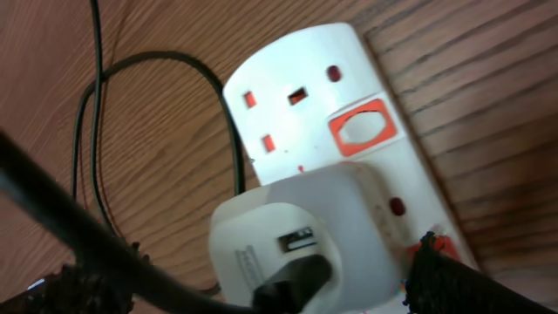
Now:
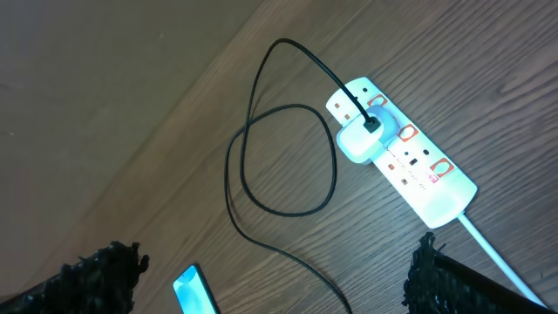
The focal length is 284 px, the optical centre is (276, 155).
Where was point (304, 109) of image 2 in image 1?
[197, 71]
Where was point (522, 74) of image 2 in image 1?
out of view
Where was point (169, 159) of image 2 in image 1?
[14, 98]
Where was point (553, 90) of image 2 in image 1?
out of view
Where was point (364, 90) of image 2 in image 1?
[333, 74]
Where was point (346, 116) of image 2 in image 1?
[266, 141]
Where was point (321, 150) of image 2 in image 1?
[219, 183]
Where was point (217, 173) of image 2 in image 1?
[68, 150]
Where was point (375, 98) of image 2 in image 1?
[358, 113]
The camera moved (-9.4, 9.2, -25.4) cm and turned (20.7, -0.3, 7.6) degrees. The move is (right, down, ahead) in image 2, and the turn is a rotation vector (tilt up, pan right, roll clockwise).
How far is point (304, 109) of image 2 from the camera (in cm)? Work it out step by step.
Match in image 1: (197, 71)
Lens distortion: small
With the camera's turn undone = (197, 71) rotated by (-20.7, 0.3, -7.6) degrees = (198, 186)
Shift in x = 198 - 304 = -106 px
Pixels from centre = 198 - 276 = -78 px
Depth = (focal length × move right - pixels from centre × move ahead) / shift = (284 × (-9.4) - (-78) × (-25.4)) / (-106) = (-2669.6 - 1981.2) / (-106) = -4650.8 / (-106) = 43.9 cm
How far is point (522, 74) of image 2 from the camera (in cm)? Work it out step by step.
Match in image 1: out of view, so can't triangulate
Depth ≈ 30.2 cm
